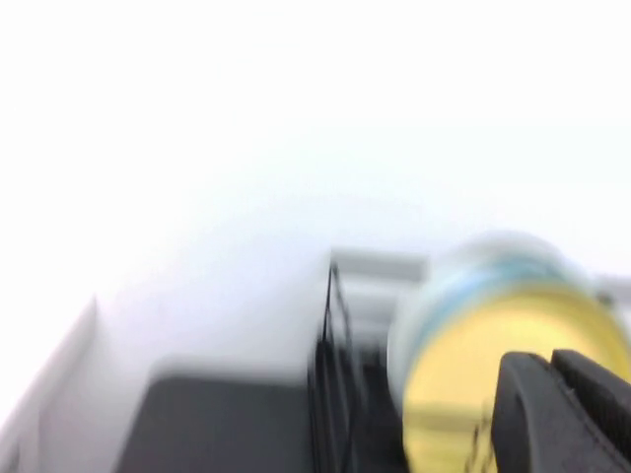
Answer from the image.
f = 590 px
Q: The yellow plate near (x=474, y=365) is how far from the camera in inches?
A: 19.9 inches
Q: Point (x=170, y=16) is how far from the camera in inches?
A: 23.4 inches
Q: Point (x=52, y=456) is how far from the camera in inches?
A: 29.5 inches
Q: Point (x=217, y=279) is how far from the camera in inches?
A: 27.0 inches
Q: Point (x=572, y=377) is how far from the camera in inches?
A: 3.9 inches
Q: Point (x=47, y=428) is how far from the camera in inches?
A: 29.0 inches
